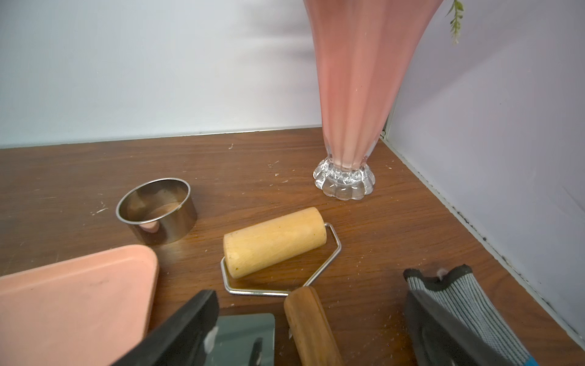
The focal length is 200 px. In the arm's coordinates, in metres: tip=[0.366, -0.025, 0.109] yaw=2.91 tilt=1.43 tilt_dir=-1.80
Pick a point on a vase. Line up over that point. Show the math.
Vase: pixel (345, 177)
Where the gripper would land: (301, 362)
Error right in the image ≈ 0.062 m
Error up in the image ≈ 0.199 m
Image right, in the arm's axes = (cos(yaw), sin(yaw)) = (cos(2.91), sin(2.91)) = (-0.973, 0.230)
Image up, in the arm's axes = (-sin(yaw), cos(yaw)) = (-0.230, -0.973)
Move = error right × image right + error up × image up = 0.062 × (-0.973, 0.230) + 0.199 × (-0.230, -0.973) = (-0.106, -0.179) m
New position = tip + move = (0.366, -0.025) + (-0.106, -0.179) = (0.260, -0.204) m
Distance to move = √((-0.106)² + (-0.179)²) = 0.208 m
Lined up before moving (within 0.02 m)? 0.208 ≥ 0.02, so no
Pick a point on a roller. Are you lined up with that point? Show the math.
Roller: pixel (275, 242)
Where the gripper would land: (301, 362)
Error right in the image ≈ -0.024 m
Error up in the image ≈ 0.077 m
Image right, in the arm's axes = (cos(yaw), sin(yaw)) = (cos(2.91), sin(2.91)) = (-0.973, 0.230)
Image up, in the arm's axes = (-sin(yaw), cos(yaw)) = (-0.230, -0.973)
Move = error right × image right + error up × image up = -0.024 × (-0.973, 0.230) + 0.077 × (-0.230, -0.973) = (0.006, -0.080) m
New position = tip + move = (0.366, -0.025) + (0.006, -0.080) = (0.372, -0.105) m
Distance to move = √(0.006² + (-0.080)²) = 0.080 m
Lined up (within 0.02 m)? 0.080 ≥ 0.02, so no
